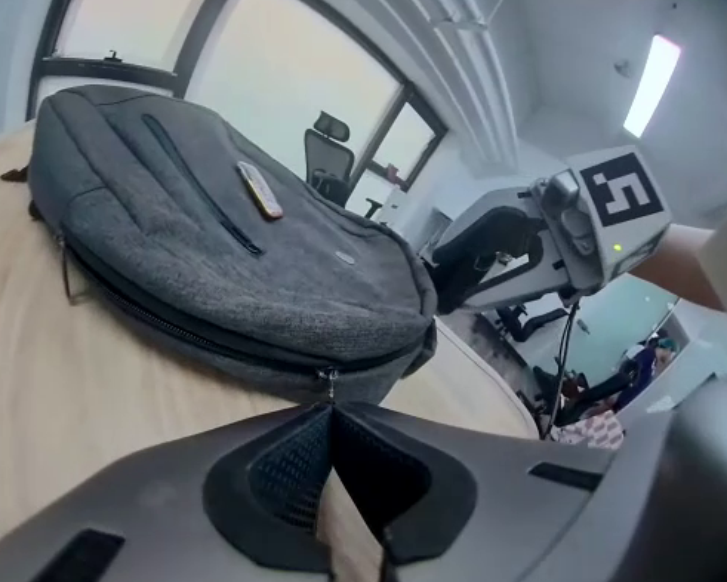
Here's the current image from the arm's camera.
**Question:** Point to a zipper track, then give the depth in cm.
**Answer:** [173, 320], 10 cm

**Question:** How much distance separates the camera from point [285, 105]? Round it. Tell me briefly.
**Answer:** About 122 cm.

